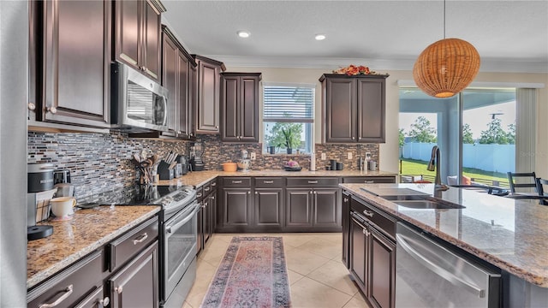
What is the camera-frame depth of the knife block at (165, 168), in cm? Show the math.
Edges: (163, 160), (163, 180)
Actual size across the view ≈ 23.7 cm
Size in pixels = 180 - 160 = 20 px
Focal length ≈ 240 px
Depth = focal length * actual size / size in pixels = 240 * 23.7 / 20 = 284.4 cm
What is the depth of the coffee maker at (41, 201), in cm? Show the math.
Edges: (40, 161), (40, 238)
Actual size across the view ≈ 33.1 cm
Size in pixels = 238 - 161 = 77 px
Depth = focal length * actual size / size in pixels = 240 * 33.1 / 77 = 103.2 cm
